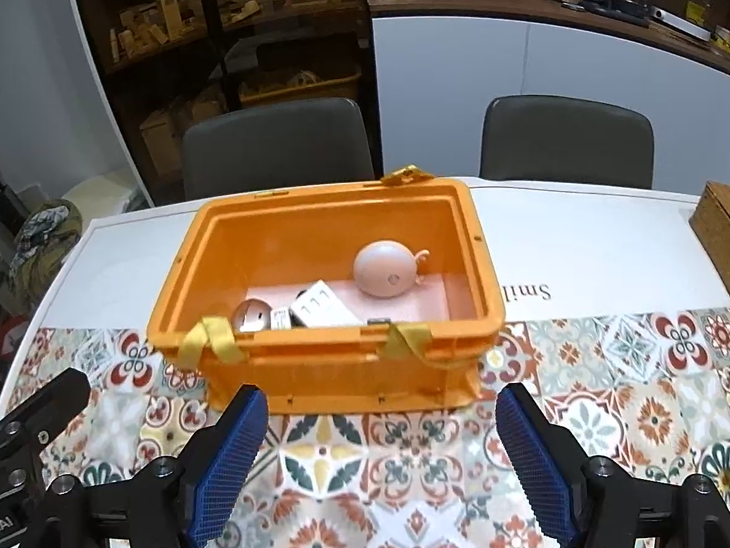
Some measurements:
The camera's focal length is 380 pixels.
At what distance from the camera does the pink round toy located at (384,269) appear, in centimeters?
approx. 41.4 centimeters
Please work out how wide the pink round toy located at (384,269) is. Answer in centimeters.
approx. 7.7 centimeters
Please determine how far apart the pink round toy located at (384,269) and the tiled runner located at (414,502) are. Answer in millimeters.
approx. 244 millimeters
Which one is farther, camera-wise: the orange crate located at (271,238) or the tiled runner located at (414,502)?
the orange crate
